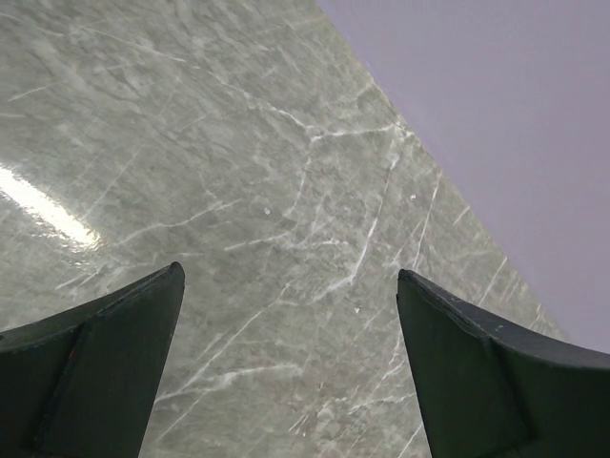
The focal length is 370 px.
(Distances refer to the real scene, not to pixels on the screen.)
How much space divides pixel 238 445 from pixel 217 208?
24.2 cm

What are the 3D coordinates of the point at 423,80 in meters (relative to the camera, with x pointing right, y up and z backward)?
(0.165, 0.207, -0.509)

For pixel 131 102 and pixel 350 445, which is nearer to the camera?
pixel 131 102

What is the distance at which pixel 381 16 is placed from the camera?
46.9cm

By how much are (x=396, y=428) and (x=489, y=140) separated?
0.425m

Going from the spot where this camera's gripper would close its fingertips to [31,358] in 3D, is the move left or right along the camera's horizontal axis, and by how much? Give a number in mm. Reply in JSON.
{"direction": "left", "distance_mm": 44}

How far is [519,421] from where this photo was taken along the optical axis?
65 mm

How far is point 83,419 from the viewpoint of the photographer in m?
0.084

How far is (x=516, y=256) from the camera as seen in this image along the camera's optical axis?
2.307 feet

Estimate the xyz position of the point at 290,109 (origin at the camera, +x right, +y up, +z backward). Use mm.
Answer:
(-16, 147, -449)

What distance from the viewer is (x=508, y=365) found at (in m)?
0.068

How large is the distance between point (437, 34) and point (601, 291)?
1.813ft

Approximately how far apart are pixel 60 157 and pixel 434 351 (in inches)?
12.94

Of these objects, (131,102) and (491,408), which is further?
(131,102)

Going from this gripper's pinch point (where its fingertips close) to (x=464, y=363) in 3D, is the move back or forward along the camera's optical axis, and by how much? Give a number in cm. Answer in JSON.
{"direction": "back", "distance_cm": 6.3}

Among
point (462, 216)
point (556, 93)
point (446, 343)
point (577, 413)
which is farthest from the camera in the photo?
point (462, 216)

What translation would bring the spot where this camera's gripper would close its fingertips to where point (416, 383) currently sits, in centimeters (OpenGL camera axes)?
(4.3, -3.2, 2.8)

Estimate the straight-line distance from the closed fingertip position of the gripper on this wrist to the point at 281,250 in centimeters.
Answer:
27.7

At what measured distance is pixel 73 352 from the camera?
0.264 feet

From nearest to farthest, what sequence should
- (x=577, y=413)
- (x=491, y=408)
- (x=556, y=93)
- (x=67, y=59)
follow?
(x=577, y=413)
(x=491, y=408)
(x=67, y=59)
(x=556, y=93)

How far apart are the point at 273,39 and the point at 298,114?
93 mm

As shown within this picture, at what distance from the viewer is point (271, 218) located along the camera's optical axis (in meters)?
0.421

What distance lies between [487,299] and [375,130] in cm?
37.2

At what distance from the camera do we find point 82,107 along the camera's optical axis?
1.054 feet

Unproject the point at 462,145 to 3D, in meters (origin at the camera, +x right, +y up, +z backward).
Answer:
(0.241, 0.130, -0.563)

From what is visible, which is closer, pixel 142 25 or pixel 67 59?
pixel 67 59

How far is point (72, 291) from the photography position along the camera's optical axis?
0.306 meters
